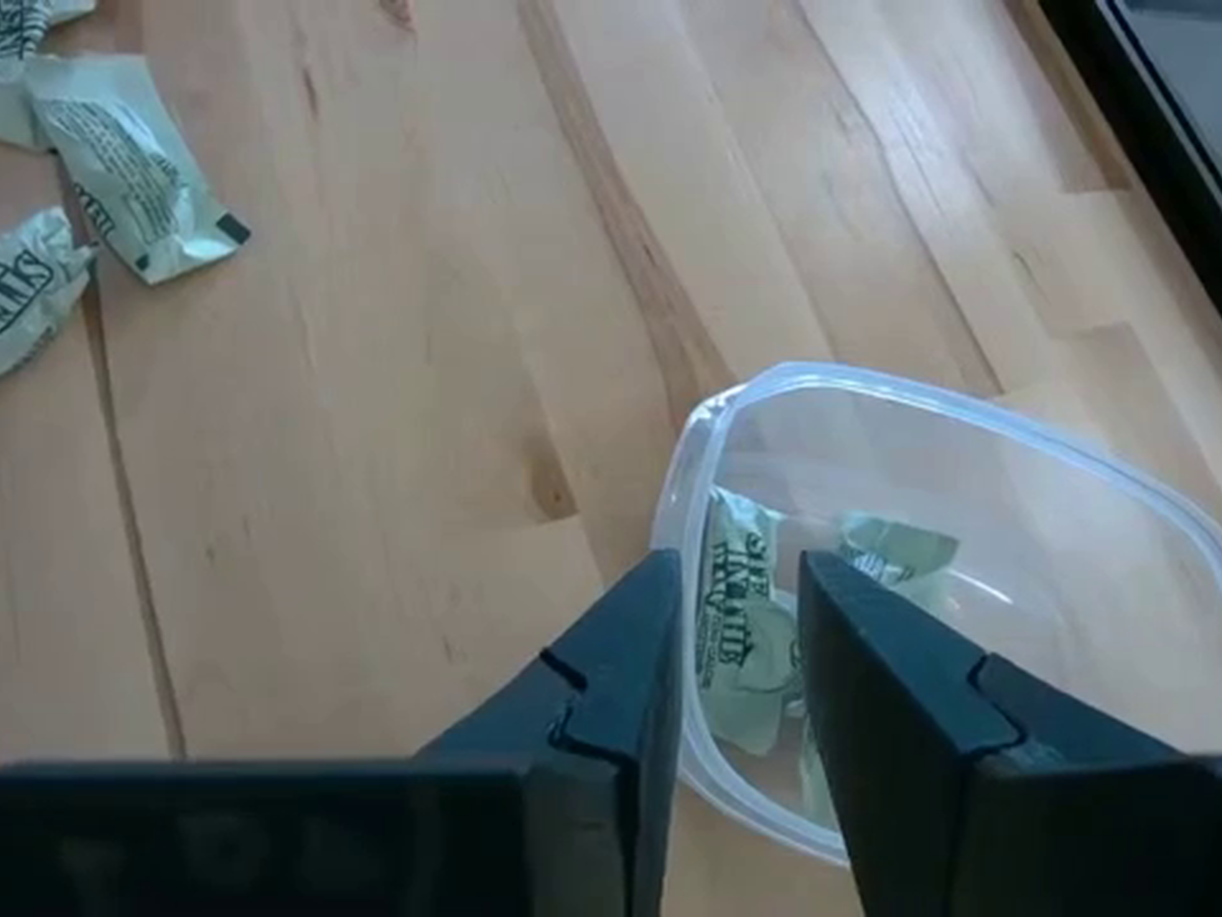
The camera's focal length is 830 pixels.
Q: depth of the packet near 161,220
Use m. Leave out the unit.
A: 0.173
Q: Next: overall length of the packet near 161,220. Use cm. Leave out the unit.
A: 5.4
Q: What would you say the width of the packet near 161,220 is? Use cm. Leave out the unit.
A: 2.6
